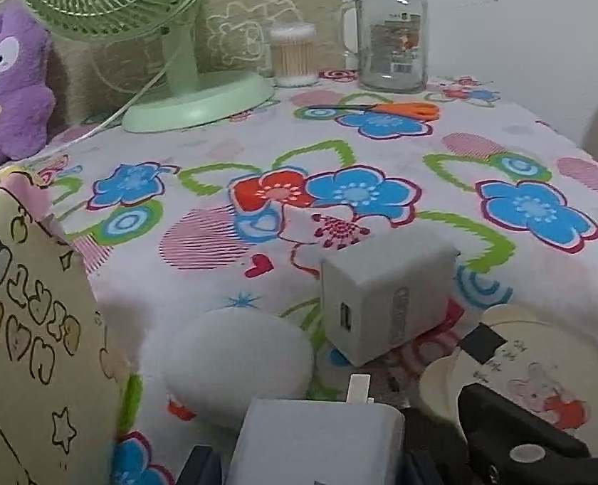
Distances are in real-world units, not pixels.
- how far is it the spot at pixel <522, 30> to the spot at pixel <564, 109>
- 0.165 m
- Where along the depth axis is the spot at pixel <90, 304>, counting from the camera?
- 0.136 m
- Distance of the spot at pixel <117, 350> from the lens?
- 0.154 m
- Say the depth of the spot at pixel <586, 336>.
- 0.160 m
- Distance from camera: which is greater, the spot at pixel <582, 405> or the spot at pixel <197, 299>?
- the spot at pixel <197, 299>
- how far between the spot at pixel <586, 336> and the spot at pixel <117, 350>
- 0.197 m
- How far into the scene is the spot at pixel <522, 30>, counting from the camera?
- 0.555 m
